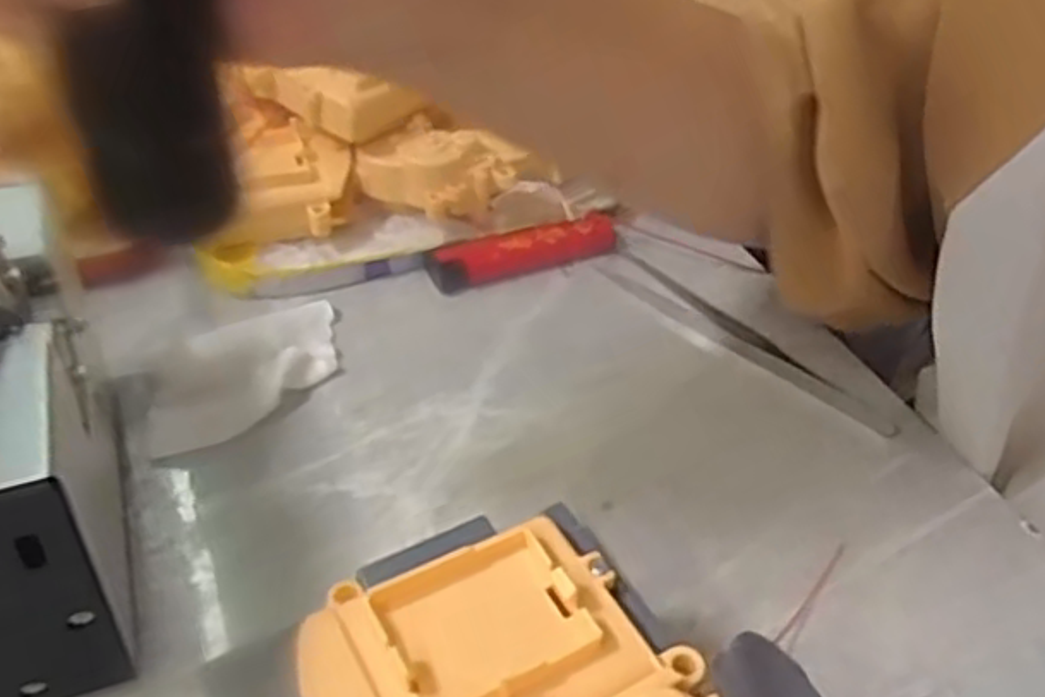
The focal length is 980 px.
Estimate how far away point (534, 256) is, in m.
0.40
